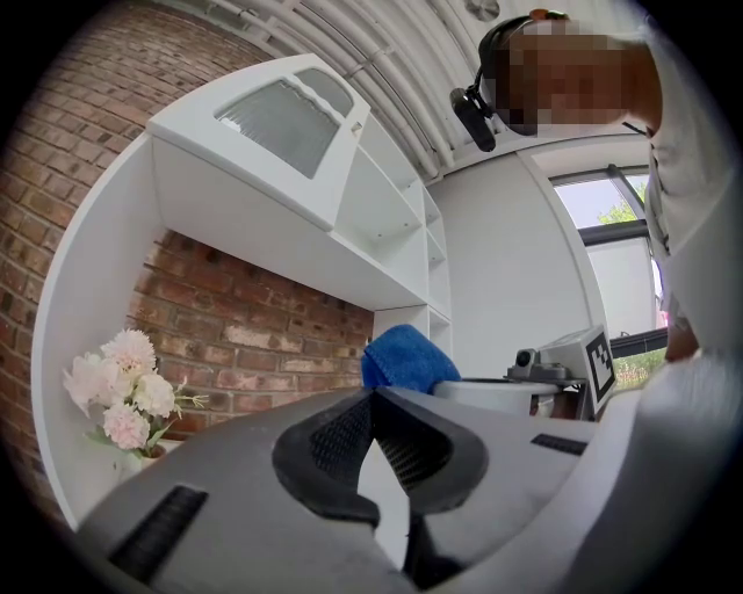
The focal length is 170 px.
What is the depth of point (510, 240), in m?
0.98
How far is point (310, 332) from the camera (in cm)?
56.1
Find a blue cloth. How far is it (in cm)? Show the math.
Pixel: (401, 360)
Edges: (364, 353), (452, 362)
Size in pixels = √((452 − 364)² + (362 − 353)²) = 88 px
Actual size ≈ 7.4 cm
Distance from the camera = focal length × actual size ÷ size in pixels = 170 × 7.4 ÷ 88 = 14.3 cm
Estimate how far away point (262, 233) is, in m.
0.28
